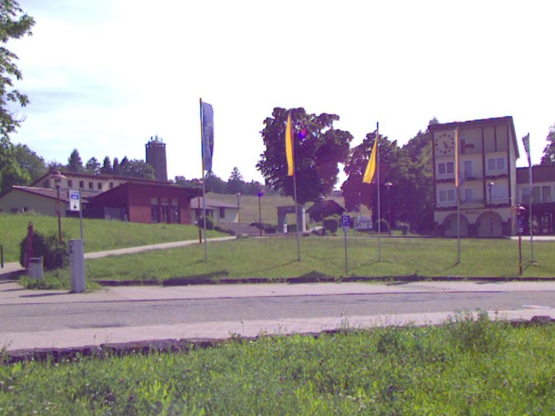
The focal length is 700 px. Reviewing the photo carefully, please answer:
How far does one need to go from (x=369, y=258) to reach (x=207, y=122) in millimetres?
10944

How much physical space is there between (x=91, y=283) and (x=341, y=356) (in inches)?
654

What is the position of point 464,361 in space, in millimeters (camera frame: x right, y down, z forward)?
(1760, 1417, 6751)

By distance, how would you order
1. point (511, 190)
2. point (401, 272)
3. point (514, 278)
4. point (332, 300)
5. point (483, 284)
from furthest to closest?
point (511, 190) > point (514, 278) > point (401, 272) > point (483, 284) > point (332, 300)

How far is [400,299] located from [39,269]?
11148 mm

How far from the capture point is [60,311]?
15.3 metres

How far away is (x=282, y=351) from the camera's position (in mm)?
6468

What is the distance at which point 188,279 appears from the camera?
2698cm

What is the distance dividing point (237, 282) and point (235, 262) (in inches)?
148

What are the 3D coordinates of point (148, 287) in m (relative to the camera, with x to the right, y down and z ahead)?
(-4.64, 2.73, 24.41)

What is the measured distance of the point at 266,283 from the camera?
91.4ft

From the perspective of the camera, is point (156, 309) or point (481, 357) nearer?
point (481, 357)

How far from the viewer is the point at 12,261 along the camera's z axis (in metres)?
29.1

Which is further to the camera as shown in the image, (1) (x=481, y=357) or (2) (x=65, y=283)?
(2) (x=65, y=283)

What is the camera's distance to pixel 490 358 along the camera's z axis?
22.0 ft

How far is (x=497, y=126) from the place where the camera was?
3101 inches

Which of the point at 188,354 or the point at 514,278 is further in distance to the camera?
the point at 514,278

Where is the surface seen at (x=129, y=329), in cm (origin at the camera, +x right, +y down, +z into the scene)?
(-253, 201, 1165)

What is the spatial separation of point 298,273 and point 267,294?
8.28 metres

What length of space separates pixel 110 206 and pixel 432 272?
46749 mm

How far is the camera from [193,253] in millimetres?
32325

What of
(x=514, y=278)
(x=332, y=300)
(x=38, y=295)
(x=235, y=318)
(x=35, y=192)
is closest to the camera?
(x=235, y=318)

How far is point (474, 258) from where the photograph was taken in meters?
39.0
